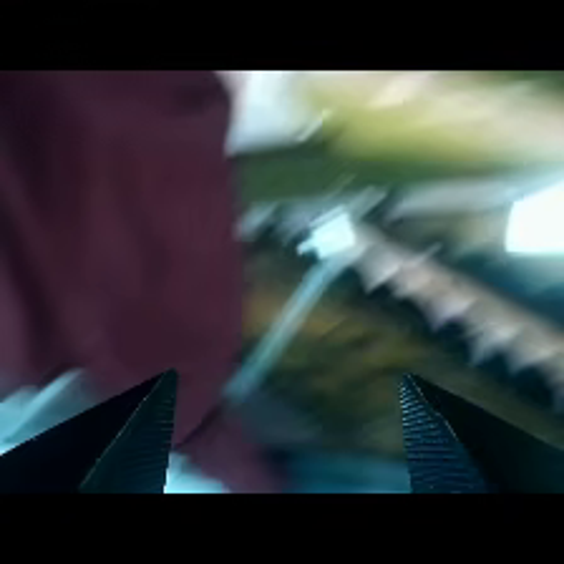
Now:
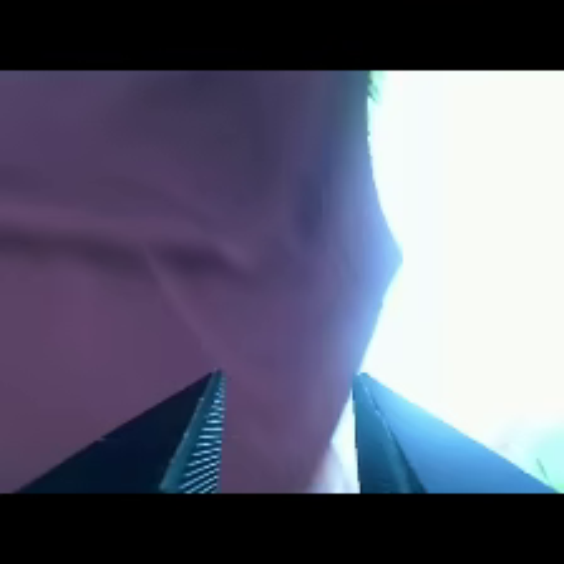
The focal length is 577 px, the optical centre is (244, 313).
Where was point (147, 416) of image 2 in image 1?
on the gripper
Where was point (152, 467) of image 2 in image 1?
on the gripper
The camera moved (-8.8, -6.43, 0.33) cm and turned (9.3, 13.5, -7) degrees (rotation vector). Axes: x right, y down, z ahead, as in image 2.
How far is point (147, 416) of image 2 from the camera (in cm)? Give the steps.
In image 1: it moves with the camera, so can't triangulate
Depth by eye: about 13.8 cm
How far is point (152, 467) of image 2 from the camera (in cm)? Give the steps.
In image 1: it moves with the camera, so can't triangulate
Depth by eye: about 12.0 cm
